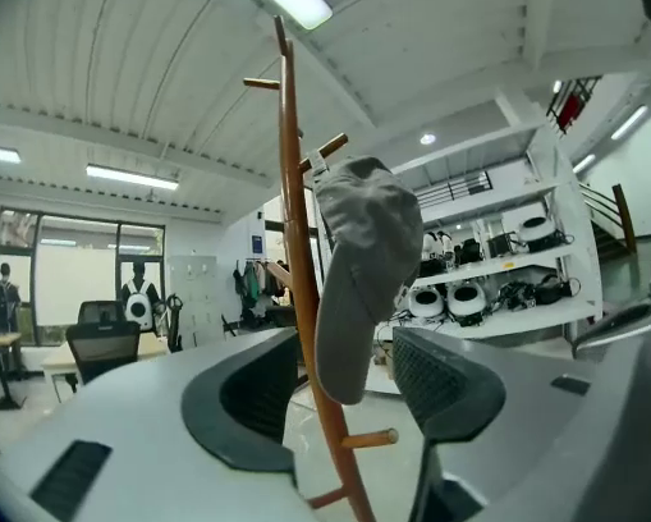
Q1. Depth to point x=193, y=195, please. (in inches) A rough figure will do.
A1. 121 in.

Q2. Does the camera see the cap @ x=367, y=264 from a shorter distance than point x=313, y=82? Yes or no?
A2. Yes.

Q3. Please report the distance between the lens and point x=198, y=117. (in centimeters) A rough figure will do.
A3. 146 cm.

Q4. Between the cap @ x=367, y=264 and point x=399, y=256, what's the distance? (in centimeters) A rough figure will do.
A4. 3 cm.

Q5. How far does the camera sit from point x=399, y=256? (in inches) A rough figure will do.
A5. 6 in.

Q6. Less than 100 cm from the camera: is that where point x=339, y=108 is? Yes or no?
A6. No.

